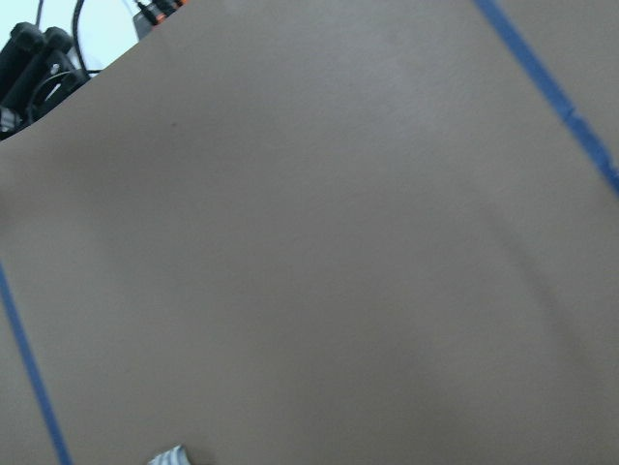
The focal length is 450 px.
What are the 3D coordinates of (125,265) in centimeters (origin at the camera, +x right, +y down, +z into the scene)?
(-13.5, 2.5, 32.6)

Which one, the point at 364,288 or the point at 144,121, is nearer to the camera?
the point at 364,288

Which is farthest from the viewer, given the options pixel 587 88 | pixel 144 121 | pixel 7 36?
pixel 7 36

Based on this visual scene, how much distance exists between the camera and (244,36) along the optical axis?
0.323 m

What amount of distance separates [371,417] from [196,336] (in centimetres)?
12.6

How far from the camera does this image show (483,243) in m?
0.264

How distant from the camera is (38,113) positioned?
454 millimetres

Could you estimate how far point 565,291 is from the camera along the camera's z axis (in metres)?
0.249

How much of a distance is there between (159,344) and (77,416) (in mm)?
83

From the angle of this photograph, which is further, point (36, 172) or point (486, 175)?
point (36, 172)

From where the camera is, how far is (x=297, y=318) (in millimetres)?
287

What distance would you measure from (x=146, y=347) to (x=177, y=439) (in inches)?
2.55

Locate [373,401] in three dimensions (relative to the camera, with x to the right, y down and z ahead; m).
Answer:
(0.038, 0.102, 0.269)

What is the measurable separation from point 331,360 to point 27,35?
405mm

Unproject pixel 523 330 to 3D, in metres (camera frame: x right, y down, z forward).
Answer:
(0.120, 0.056, 0.252)

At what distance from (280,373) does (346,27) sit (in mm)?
233

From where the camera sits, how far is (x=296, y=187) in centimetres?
29.9

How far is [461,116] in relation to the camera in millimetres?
276

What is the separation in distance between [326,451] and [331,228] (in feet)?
0.451

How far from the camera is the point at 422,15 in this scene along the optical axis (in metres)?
0.290

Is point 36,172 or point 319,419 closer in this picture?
point 319,419

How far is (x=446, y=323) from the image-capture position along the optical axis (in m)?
0.264

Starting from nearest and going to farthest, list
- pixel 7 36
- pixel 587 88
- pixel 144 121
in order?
pixel 587 88 < pixel 144 121 < pixel 7 36
